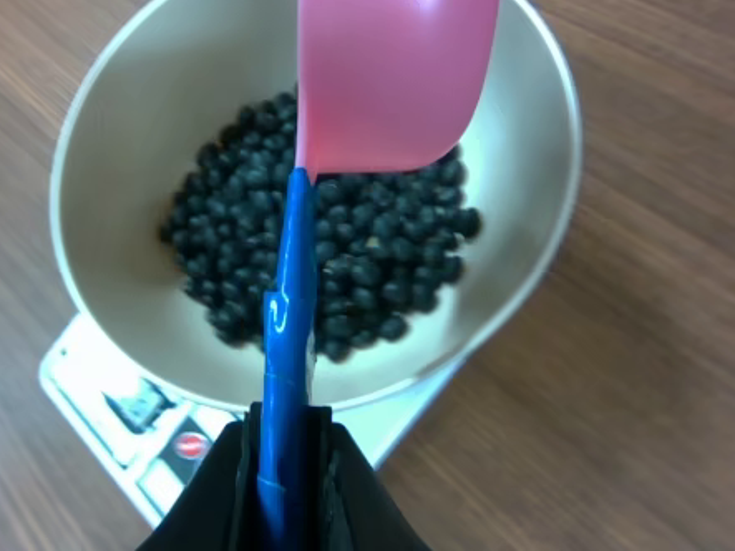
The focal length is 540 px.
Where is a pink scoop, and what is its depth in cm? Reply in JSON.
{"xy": [399, 9], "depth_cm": 10.1}
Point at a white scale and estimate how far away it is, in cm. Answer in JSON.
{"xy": [148, 432], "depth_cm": 24.0}
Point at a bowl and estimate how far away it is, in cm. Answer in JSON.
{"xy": [199, 58], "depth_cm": 22.3}
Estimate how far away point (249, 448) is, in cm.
8.1
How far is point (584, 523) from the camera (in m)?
0.201
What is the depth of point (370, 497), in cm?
6.6
